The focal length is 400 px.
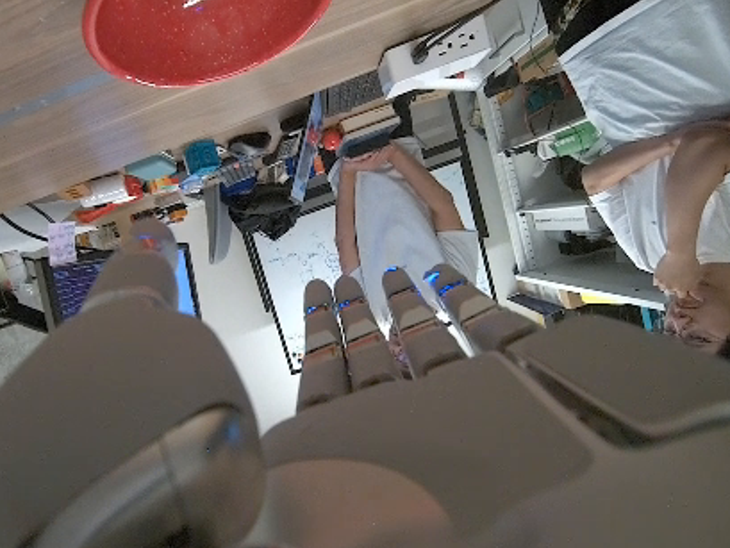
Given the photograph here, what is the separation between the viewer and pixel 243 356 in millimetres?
2398

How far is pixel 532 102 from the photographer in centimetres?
216.4

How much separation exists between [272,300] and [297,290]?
16.0 centimetres

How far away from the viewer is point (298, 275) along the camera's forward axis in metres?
2.13

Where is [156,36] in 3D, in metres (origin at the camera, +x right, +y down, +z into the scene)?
(-0.156, -0.163, 0.276)

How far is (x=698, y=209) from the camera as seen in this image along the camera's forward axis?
1.10 m

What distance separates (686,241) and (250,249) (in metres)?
1.73

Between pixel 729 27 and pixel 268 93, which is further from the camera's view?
pixel 729 27

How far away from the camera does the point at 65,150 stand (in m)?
0.46

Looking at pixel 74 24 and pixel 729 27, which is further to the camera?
pixel 729 27

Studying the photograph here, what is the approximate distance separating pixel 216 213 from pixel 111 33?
1.50 m

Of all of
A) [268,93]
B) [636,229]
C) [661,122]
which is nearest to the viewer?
[268,93]

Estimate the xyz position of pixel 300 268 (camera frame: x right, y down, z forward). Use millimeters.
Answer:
(-363, -25, 2129)

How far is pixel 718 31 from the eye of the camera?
105.6cm

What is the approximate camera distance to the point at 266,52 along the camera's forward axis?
0.31m

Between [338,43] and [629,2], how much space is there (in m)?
0.98

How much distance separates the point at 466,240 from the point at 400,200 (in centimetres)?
25.0

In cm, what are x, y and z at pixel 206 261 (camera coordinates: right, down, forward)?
(-97.4, -6.9, 227.9)

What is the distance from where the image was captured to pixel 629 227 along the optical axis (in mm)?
1384

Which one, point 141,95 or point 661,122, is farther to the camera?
point 661,122

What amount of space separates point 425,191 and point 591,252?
1.26m

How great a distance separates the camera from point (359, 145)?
125.4cm

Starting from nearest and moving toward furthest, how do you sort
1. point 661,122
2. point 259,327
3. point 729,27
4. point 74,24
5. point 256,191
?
1. point 74,24
2. point 729,27
3. point 661,122
4. point 256,191
5. point 259,327
